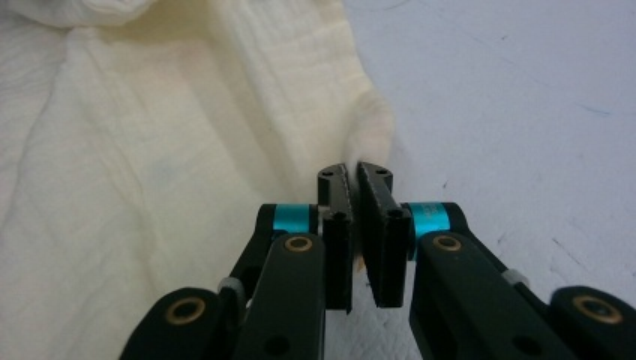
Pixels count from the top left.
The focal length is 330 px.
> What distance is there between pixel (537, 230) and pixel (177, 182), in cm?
14.3 centimeters.
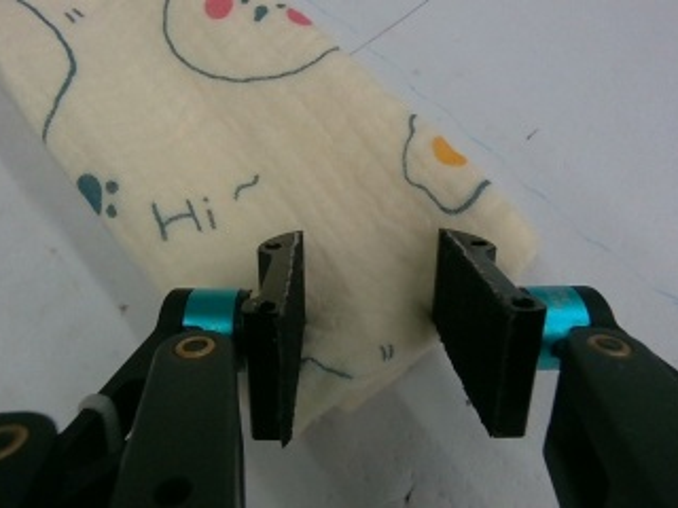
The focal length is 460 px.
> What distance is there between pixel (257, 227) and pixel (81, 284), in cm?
5.6 centimeters.
